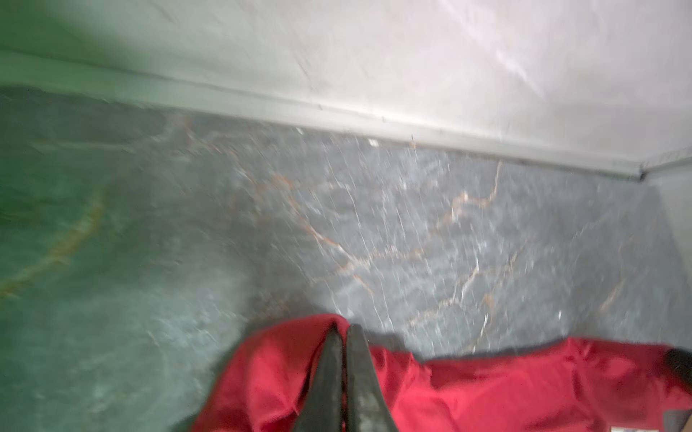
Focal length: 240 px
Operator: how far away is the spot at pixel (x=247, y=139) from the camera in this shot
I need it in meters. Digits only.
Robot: 0.167
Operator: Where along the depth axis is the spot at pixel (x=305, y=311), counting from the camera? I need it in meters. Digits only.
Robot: 0.159
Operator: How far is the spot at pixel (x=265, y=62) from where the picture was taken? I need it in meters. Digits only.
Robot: 0.166
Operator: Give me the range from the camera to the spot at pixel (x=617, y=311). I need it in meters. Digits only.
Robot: 0.304
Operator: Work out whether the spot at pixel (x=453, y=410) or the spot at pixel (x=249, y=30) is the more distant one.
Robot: spot at pixel (x=453, y=410)
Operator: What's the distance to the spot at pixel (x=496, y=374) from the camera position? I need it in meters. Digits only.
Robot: 0.201
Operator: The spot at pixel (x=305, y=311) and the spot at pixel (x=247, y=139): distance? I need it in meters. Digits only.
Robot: 0.116
